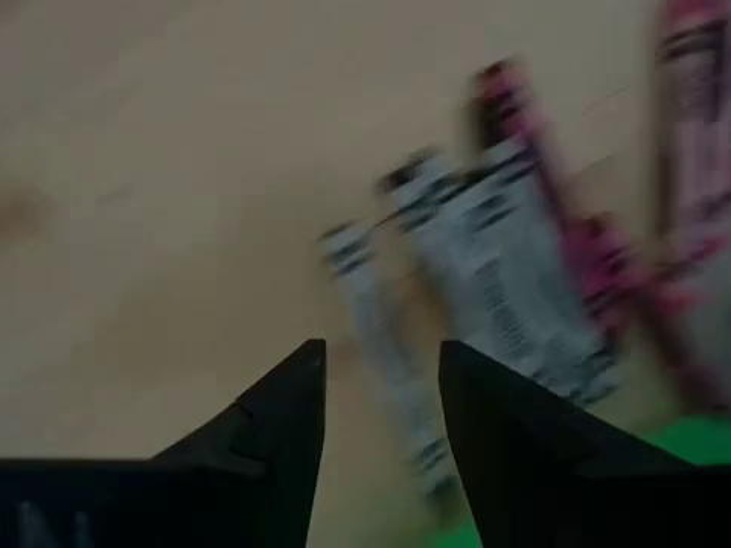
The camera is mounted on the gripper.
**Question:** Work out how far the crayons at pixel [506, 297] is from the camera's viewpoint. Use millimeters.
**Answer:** About 139 mm

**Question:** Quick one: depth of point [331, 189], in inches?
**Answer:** About 5 in

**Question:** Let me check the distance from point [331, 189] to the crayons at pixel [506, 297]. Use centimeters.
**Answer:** About 6 cm

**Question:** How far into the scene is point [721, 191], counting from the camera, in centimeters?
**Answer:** About 14 cm

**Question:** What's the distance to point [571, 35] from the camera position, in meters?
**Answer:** About 0.14 m

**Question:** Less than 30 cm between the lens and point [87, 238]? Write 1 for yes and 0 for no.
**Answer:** 1

